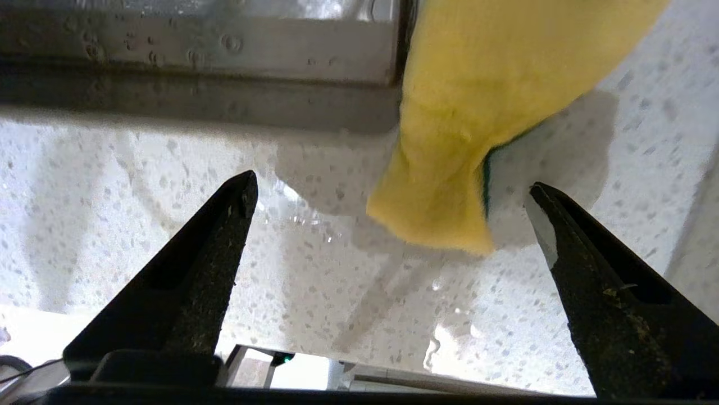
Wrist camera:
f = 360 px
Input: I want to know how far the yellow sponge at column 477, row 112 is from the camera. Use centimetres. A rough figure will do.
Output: 10 centimetres, roughly.
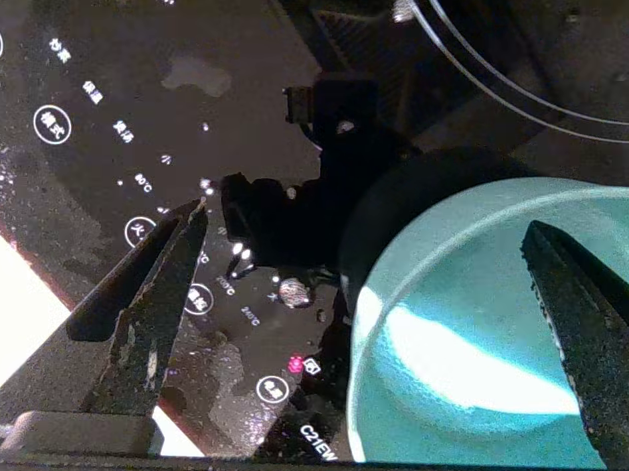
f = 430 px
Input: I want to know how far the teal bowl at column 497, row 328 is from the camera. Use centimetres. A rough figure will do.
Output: 15 centimetres, roughly.
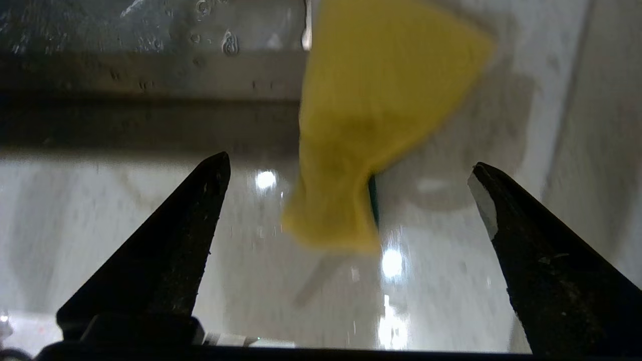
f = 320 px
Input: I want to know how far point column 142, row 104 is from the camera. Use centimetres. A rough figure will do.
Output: 15 centimetres, roughly.
